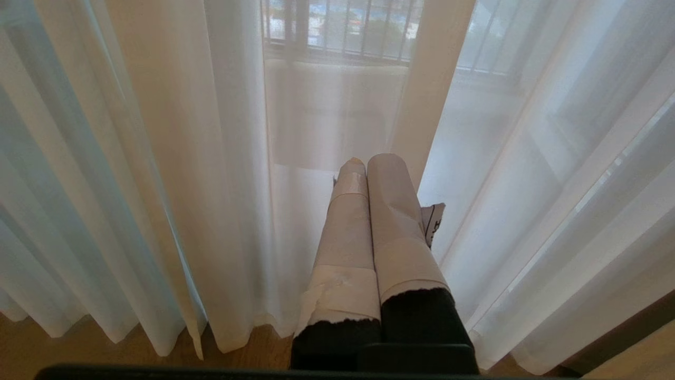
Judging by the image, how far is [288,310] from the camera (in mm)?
1017

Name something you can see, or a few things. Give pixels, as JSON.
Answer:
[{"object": "curtains", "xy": [184, 184]}]

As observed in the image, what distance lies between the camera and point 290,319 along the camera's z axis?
104.1 centimetres
